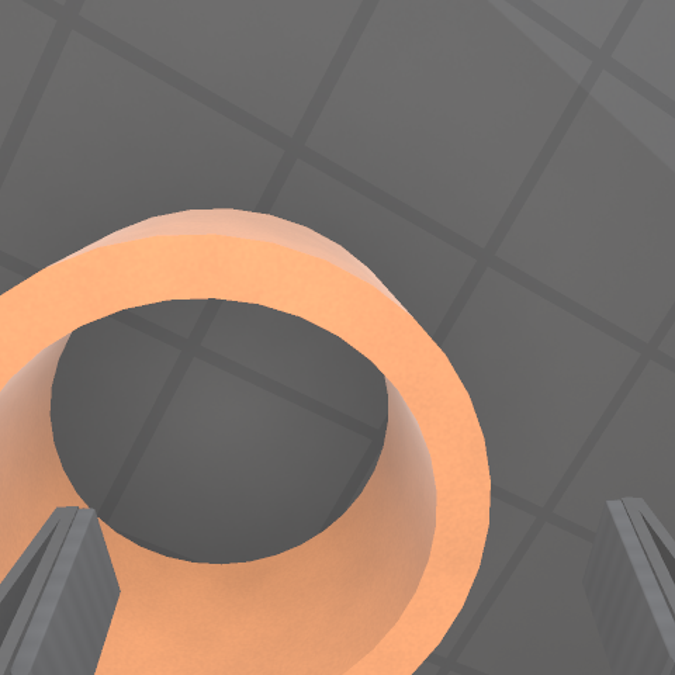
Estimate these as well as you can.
* **fingertips → the spot at pixel (17, 518):** 7.3 cm
* **fingers to the roll of tape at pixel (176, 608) forward along the tool axis:** 3.0 cm
* **tool tip to the spot at pixel (384, 73) along axis:** 8.8 cm
